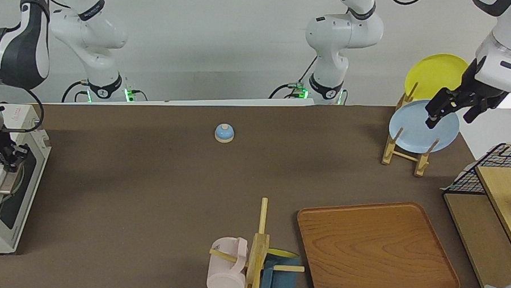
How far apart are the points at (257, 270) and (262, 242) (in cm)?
4.7
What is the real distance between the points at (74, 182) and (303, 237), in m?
0.685
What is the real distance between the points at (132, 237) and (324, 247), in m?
0.516
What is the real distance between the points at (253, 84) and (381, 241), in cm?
125.7
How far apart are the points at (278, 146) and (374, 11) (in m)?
0.497
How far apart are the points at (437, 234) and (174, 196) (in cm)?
74.1
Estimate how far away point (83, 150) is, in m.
1.116
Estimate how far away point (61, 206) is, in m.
0.994
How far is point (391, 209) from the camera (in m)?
1.001
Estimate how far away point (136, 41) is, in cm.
173.3
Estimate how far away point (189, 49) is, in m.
1.768
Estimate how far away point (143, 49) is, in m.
1.758
